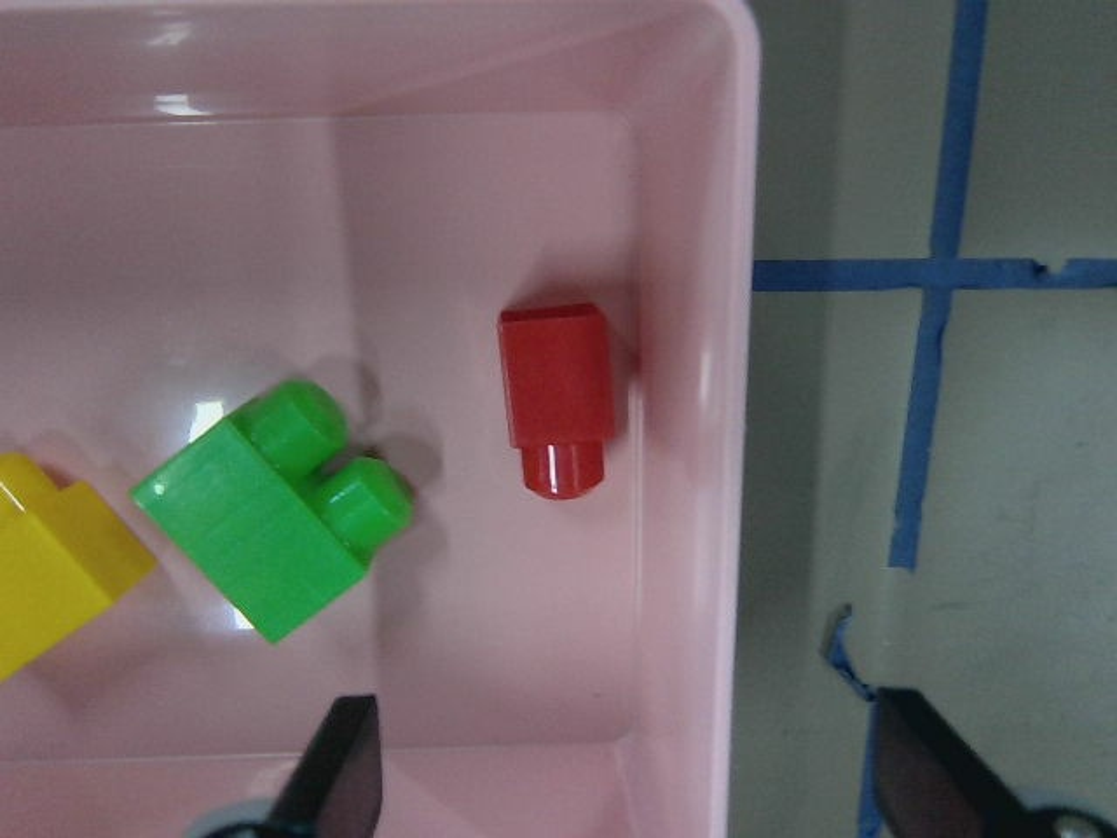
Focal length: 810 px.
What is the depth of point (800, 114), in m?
0.251
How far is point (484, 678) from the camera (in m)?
0.293
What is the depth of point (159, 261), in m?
0.255
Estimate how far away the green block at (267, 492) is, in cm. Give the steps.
Physical size ≈ 6.2 cm
Opposite edges: (213, 426), (347, 587)
Size in pixels = √((347 - 213)² + (587 - 426)²) = 209 px
Distance = focal length × physical size / size in pixels = 810 × 6.2 / 209 = 24.0 cm
